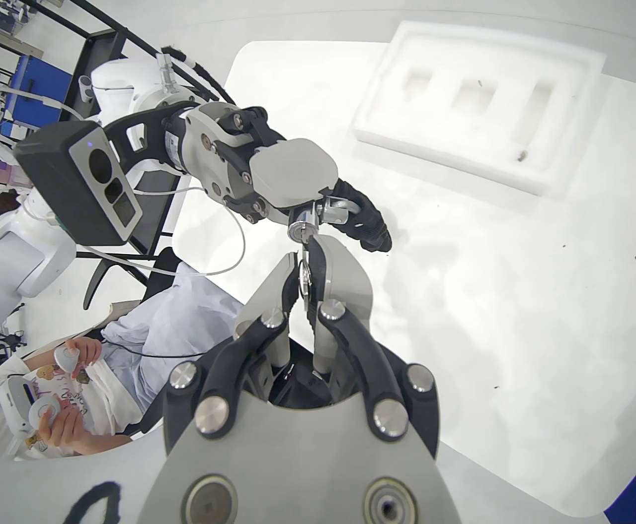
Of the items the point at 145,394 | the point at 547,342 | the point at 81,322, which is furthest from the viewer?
the point at 81,322

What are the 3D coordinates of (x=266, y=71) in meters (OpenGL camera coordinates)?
(-0.106, 0.431, -0.562)

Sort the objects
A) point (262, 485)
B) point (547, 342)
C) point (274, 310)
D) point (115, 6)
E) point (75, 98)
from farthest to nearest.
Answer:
point (115, 6)
point (75, 98)
point (547, 342)
point (274, 310)
point (262, 485)

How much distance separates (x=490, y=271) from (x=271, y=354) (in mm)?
392

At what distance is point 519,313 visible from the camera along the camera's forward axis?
32.5 cm

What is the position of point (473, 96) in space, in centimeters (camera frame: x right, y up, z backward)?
(25.3, 23.5, -34.4)

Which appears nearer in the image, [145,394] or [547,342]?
[547,342]

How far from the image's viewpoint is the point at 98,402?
23.52 inches

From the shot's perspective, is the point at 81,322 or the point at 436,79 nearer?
the point at 436,79

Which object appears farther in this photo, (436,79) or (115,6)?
(115,6)

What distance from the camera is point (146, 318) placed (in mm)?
719

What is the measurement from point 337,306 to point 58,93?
7.126 ft

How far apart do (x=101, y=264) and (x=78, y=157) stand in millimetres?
968

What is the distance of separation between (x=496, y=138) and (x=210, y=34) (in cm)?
208.7

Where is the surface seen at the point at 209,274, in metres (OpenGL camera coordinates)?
(-0.252, -0.063, -0.591)

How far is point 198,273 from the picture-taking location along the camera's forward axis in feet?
2.02

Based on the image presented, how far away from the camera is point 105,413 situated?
23.48 inches

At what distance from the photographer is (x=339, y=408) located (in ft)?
0.20

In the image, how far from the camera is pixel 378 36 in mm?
1071

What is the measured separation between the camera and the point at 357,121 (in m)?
0.41

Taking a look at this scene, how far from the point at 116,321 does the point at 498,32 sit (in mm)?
1180

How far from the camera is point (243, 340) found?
7.8 centimetres

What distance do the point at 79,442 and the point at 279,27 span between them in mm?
1997
